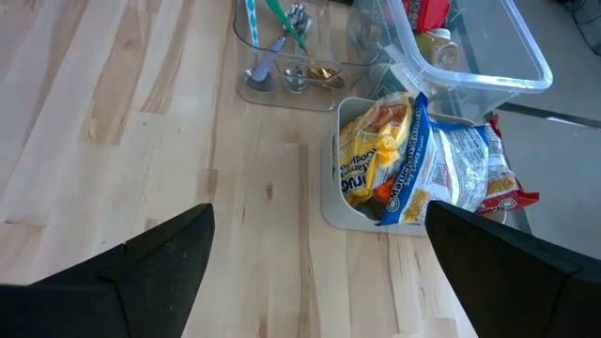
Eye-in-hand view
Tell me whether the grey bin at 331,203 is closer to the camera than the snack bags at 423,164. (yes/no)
No
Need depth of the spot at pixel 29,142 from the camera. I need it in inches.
12.5
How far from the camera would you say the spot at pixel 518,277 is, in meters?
0.069
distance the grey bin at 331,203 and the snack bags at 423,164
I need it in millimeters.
105
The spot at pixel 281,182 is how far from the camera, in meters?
0.372
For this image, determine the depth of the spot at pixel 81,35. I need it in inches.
15.2
